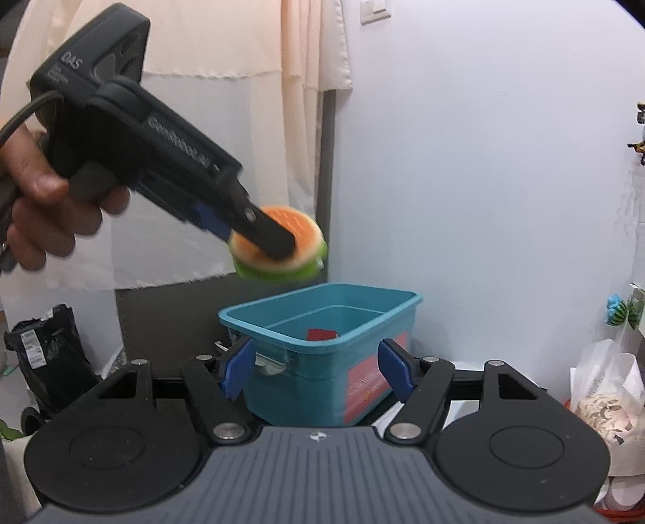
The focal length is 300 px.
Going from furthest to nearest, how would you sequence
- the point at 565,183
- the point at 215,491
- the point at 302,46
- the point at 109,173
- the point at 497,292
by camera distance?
the point at 302,46
the point at 497,292
the point at 565,183
the point at 109,173
the point at 215,491

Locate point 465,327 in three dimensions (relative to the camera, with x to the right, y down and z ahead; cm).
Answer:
(26.5, 9.8, 49.0)

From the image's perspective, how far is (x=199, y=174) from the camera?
12.0cm

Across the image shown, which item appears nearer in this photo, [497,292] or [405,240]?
[497,292]

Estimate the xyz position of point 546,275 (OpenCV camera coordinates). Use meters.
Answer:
(0.362, 0.003, 0.376)

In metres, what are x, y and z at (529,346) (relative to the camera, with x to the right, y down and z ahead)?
(0.355, 0.123, 0.402)

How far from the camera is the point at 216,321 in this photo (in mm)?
413

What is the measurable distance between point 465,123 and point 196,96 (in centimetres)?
45.9

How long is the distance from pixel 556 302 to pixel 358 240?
41.9 centimetres

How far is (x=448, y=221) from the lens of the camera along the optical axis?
0.494m

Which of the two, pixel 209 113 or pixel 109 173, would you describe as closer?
pixel 109 173

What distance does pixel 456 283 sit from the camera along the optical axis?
0.496 meters

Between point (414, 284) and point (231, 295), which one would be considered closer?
point (231, 295)

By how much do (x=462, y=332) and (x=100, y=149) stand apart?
22.10 inches

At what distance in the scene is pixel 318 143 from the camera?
0.630 meters

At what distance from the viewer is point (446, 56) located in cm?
42.4

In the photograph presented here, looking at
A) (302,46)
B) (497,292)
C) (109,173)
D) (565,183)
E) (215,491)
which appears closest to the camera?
(215,491)

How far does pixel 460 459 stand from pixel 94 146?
0.183 m

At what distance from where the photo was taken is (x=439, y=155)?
484 millimetres

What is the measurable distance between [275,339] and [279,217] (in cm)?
14.8

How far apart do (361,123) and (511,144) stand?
323 mm

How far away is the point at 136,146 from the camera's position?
0.108 metres

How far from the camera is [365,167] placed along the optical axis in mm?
603
